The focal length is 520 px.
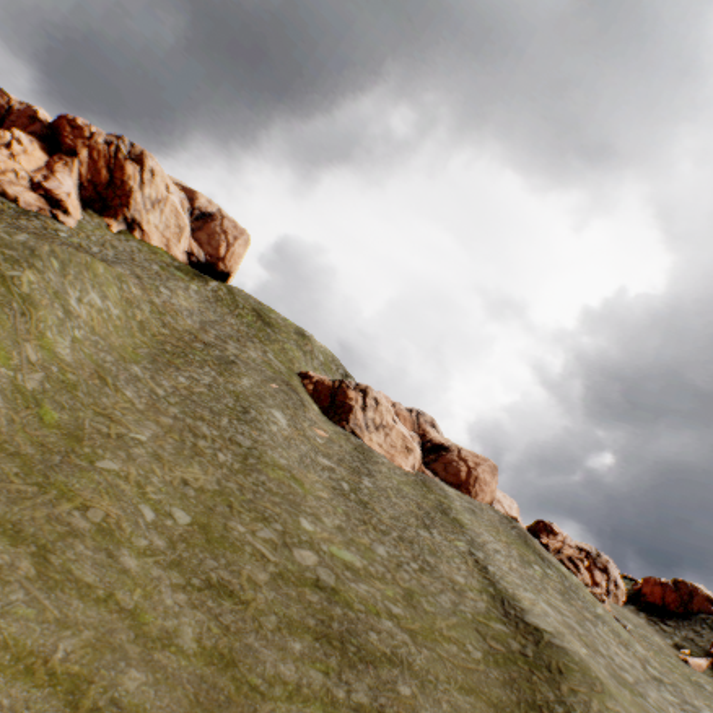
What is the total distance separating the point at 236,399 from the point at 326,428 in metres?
11.9

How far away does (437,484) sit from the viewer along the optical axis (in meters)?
50.2

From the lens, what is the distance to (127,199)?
66296 millimetres

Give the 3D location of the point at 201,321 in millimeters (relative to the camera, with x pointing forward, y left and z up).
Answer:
(55387, 15363, 3217)

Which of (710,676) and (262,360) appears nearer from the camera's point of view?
(710,676)

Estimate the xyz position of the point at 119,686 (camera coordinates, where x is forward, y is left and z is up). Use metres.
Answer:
(12.33, 5.46, -7.76)

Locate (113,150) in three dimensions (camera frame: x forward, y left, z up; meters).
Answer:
(65.98, 27.58, 23.37)

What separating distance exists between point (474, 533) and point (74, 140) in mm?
60376

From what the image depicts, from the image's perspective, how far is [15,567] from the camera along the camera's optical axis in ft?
46.4

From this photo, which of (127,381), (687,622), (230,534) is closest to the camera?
(230,534)

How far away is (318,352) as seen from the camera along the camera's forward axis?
7788 cm

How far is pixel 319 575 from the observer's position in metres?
22.2

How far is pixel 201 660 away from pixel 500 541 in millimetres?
31285

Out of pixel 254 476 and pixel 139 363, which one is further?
pixel 139 363

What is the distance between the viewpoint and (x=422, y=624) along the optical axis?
21832mm

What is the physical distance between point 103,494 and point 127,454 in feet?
12.5

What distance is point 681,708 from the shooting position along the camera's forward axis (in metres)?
27.5

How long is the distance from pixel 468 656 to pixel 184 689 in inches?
487

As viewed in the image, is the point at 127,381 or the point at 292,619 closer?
the point at 292,619

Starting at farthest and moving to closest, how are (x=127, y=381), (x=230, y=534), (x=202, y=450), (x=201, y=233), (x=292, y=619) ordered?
(x=201, y=233) → (x=127, y=381) → (x=202, y=450) → (x=230, y=534) → (x=292, y=619)

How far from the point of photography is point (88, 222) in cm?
6142

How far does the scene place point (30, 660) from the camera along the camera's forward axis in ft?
39.0

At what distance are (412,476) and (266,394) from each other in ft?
51.2
